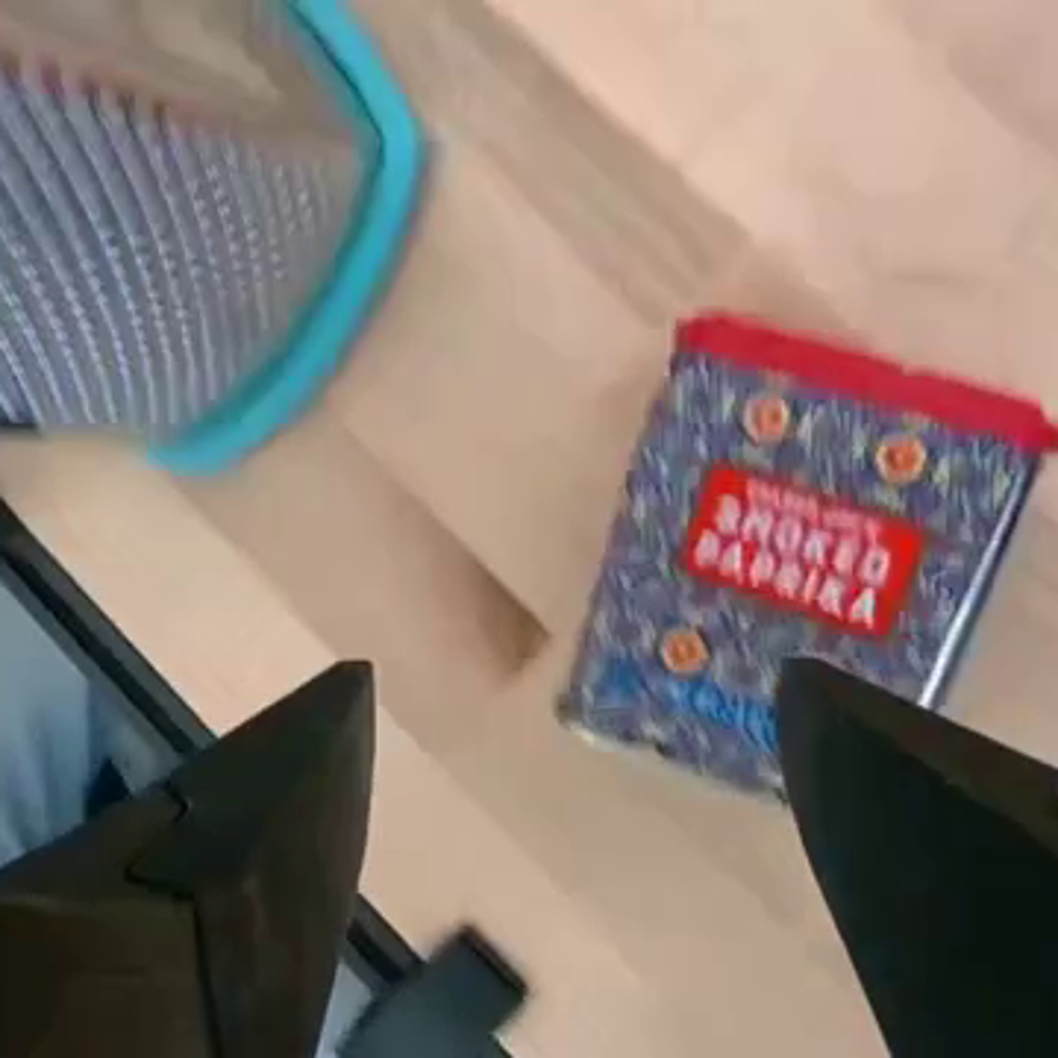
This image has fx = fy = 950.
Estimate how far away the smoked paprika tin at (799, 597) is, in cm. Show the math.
Actual span: about 7.5 cm
Opposite edges: (736, 787), (878, 360)
Span in pixels = sqrt((878 - 736)^2 + (787 - 360)^2) = 450 px
Distance = focal length * actual span / span in pixels = 950 * 7.5 / 450 = 15.8 cm
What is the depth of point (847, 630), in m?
0.16
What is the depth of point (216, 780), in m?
0.07
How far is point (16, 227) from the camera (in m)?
0.14
